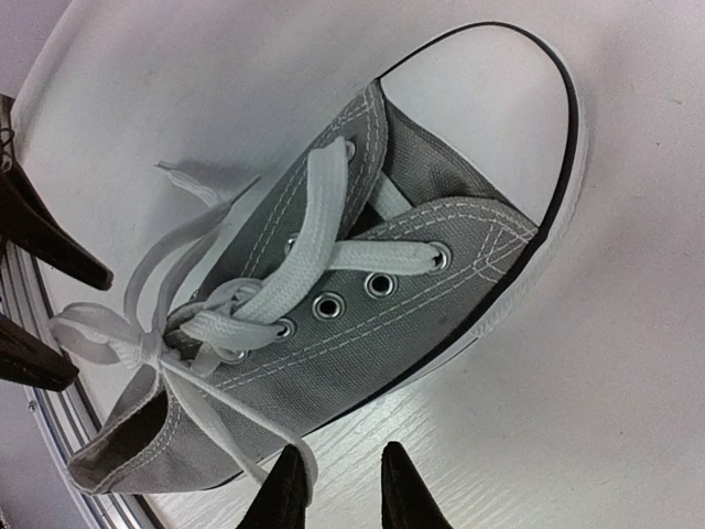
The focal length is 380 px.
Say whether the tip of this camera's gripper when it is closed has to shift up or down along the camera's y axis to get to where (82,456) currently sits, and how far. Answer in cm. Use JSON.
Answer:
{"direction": "down", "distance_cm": 3.2}

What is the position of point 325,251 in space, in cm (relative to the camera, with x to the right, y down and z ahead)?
(-0.5, -0.3, 9.7)

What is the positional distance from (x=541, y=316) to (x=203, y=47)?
9.52 inches

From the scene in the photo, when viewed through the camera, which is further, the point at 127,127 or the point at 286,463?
the point at 127,127

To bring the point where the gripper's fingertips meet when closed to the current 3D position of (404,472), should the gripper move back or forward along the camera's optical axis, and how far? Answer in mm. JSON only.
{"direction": "back", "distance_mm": 18}

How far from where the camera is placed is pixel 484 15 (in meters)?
0.139

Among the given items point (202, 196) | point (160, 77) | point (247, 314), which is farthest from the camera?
point (160, 77)

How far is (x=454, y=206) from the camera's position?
0.099 m

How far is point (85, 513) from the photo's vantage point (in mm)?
220

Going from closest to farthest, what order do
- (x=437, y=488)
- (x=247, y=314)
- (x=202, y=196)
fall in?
(x=247, y=314), (x=437, y=488), (x=202, y=196)

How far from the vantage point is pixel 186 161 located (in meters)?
0.201

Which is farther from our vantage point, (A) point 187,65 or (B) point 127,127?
(B) point 127,127

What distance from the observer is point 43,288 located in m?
0.274

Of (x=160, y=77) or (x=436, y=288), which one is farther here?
(x=160, y=77)

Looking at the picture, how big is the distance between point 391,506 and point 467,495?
0.081 meters

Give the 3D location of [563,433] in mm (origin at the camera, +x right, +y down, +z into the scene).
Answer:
(83, 64, 118)

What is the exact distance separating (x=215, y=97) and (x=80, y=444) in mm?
270

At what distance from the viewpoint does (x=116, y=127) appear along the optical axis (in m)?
0.239

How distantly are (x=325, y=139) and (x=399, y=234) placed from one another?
0.042 metres

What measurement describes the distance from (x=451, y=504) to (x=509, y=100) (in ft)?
0.498

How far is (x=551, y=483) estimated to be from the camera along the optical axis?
0.118m

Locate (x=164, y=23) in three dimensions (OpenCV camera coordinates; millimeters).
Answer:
(-139, -187, 230)

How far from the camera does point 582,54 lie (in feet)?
0.398

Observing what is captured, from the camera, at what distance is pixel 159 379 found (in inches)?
4.78

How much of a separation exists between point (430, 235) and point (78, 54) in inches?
16.74

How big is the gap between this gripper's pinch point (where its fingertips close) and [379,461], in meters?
0.062

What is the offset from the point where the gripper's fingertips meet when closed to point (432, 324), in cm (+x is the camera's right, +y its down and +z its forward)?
(2.3, -3.4, 1.5)
